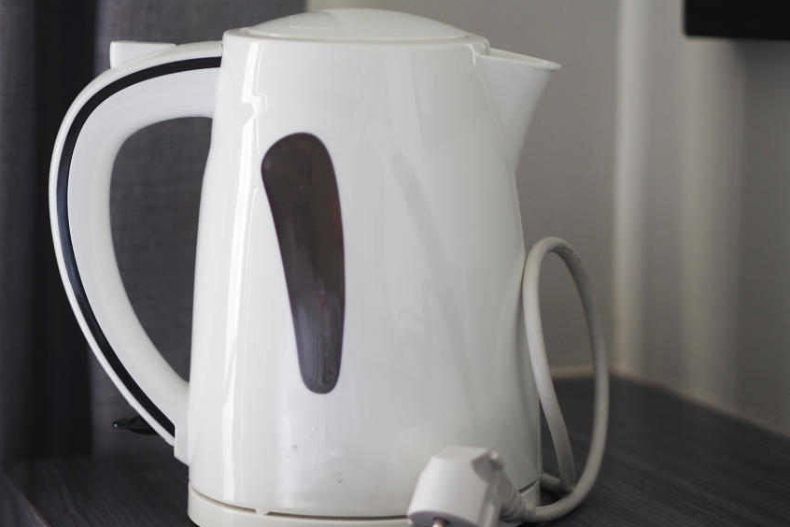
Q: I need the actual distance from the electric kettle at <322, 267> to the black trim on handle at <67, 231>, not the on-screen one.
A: approx. 12.6 cm
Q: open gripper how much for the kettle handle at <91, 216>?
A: approx. 2.6 cm
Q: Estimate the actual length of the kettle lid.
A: approx. 9.7 cm
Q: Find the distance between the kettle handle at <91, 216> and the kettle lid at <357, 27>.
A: approx. 14.8 cm
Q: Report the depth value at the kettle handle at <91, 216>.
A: approx. 72.7 cm
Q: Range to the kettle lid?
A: approx. 68.5 cm
